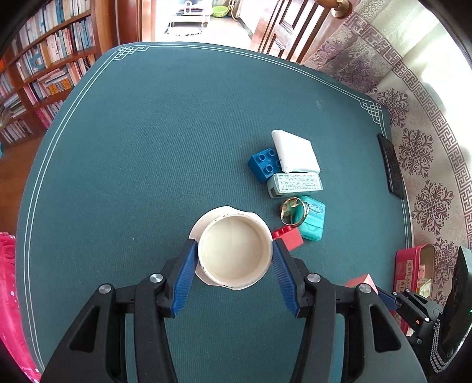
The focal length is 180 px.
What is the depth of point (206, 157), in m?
0.210
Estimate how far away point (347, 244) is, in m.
0.218
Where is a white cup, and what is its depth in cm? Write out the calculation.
Location: (234, 250)
Opposite edges: (221, 287), (238, 209)
Size in pixels = √((238 − 221)² + (287 − 209)²) = 80 px
Physical size ≈ 5.3 cm
Distance = focal length × physical size / size in pixels = 180 × 5.3 / 80 = 11.9 cm
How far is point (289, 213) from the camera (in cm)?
20.4
